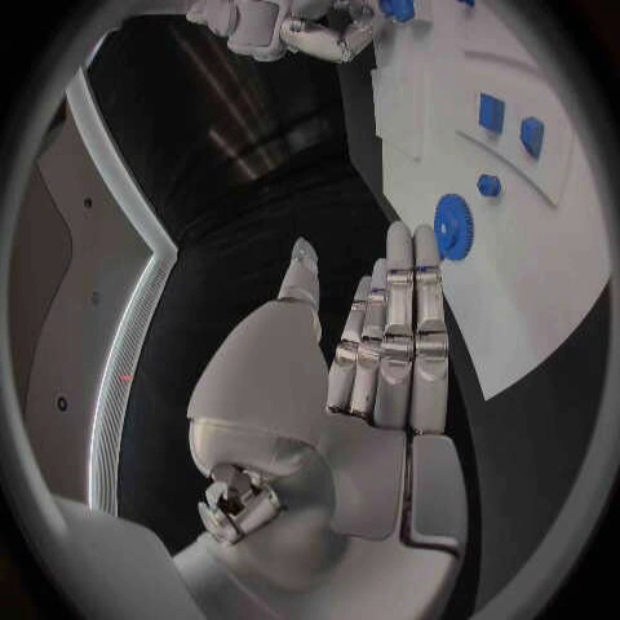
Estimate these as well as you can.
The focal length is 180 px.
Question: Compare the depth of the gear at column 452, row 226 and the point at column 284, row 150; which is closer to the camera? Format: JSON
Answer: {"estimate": "gear at column 452, row 226"}

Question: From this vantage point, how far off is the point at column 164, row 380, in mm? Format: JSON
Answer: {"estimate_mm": 974}

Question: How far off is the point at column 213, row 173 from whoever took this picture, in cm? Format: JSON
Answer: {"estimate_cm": 108.8}

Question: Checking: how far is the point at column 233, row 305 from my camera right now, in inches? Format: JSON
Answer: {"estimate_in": 37.9}

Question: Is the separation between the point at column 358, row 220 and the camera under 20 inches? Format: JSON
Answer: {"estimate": false}

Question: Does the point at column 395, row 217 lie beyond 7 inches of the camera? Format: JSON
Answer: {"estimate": true}

